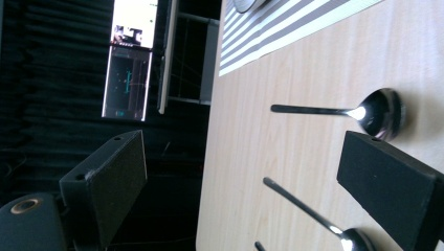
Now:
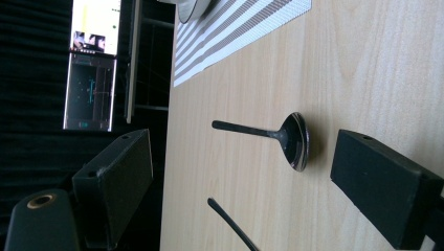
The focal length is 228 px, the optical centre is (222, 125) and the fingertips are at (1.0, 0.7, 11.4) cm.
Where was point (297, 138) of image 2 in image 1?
[384, 112]
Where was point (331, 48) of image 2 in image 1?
[427, 27]
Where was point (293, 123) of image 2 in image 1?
[381, 98]
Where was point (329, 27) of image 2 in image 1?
[425, 7]
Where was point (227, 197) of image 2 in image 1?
[288, 175]
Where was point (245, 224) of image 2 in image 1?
[310, 198]
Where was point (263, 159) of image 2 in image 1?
[334, 136]
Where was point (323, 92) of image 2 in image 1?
[414, 69]
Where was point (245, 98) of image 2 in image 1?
[313, 81]
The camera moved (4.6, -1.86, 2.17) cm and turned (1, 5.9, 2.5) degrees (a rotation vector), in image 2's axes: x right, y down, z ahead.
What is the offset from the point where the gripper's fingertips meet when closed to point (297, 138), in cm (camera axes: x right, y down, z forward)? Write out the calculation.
In image 1: (384, 112)
Lens distortion: small
Without the rotation = (384, 112) rotated by (-1, -5.9, -2.5) degrees = (350, 111)
Disparity in x = 350 - 297 = 53 px
Pixels from centre = 350 - 222 = 128 px
Depth = (focal length · move right - pixels from centre · move ahead) / disparity = (228 · 4.6 - 128 · 2.17) / 53 = (1048.8 - 277.76) / 53 = 771.04 / 53 = 14.5 cm
Right of the camera = (x - centre x) · depth / focal length = (297 - 222) · 14.5 / 228 = 4.8 cm
Down from the camera = (y - centre y) · depth / focal length = (138 - 125) · 14.5 / 228 = 0.8 cm
Offset = (right, down, depth) - fingertips = (4.8, 0.8, 14.5) - (1.0, 0.7, 11.4) = (3.8, 0.1, 3.1) cm
If I closed now, would that point be between the fingertips? no
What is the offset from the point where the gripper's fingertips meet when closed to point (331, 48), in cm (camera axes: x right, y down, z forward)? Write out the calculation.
In image 1: (427, 27)
Lens distortion: small
Without the rotation = (427, 27) rotated by (-1, -5.9, -2.5) degrees = (383, 32)
Disparity in x = 383 - 331 = 52 px
Pixels from centre = 383 - 222 = 161 px
Depth = (focal length · move right - pixels from centre · move ahead) / disparity = (228 · 4.6 - 161 · 2.17) / 52 = (1048.8 - 349.37) / 52 = 699.43 / 52 = 13.5 cm
Right of the camera = (x - centre x) · depth / focal length = (331 - 222) · 13.5 / 228 = 6.5 cm
Down from the camera = (y - centre y) · depth / focal length = (48 - 125) · 13.5 / 228 = -4.6 cm
Offset = (right, down, depth) - fingertips = (6.5, -4.6, 13.5) - (1.0, 0.7, 11.4) = (5.5, -5.3, 2.1) cm
If I closed now, would that point be between the fingertips? no
